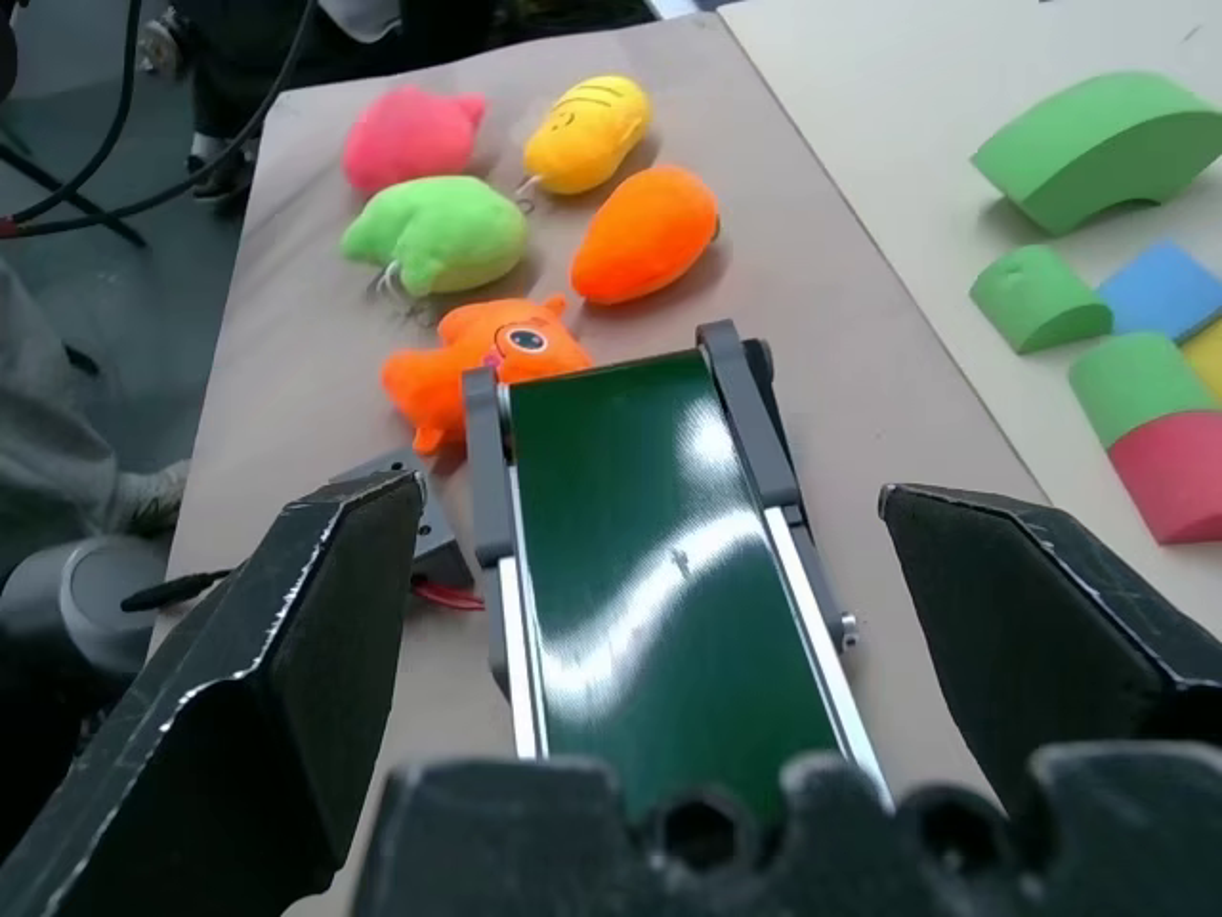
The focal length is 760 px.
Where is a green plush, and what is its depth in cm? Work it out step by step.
Pixel: (451, 234)
Opposite edges: (341, 247), (525, 224)
Size in pixels = sqrt((525 - 341)**2 + (247 - 224)**2) = 185 px
Actual size ~ 10.4 cm
Distance = focal length * actual size / size in pixels = 760 * 10.4 / 185 = 42.7 cm
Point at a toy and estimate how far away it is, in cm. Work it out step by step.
Pixel: (516, 335)
Opposite edges: (400, 410), (557, 317)
Size in pixels = sqrt((557 - 400)**2 + (410 - 317)**2) = 182 px
Actual size ~ 8.4 cm
Distance = focal length * actual size / size in pixels = 760 * 8.4 / 182 = 35.1 cm
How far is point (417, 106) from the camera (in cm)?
48.2
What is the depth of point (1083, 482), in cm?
31.1
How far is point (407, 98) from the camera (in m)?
0.49
